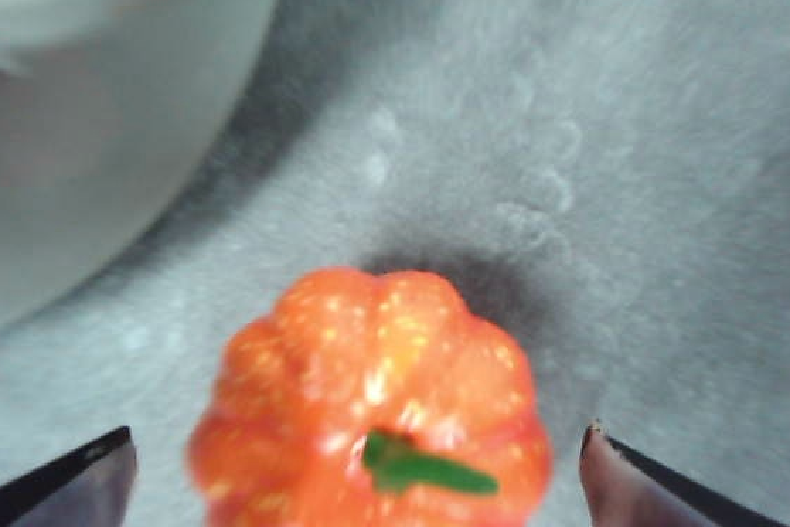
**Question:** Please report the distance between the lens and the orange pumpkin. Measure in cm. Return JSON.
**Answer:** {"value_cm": 12.9}

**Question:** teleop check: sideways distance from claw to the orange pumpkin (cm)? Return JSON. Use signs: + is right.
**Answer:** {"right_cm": 0.2}

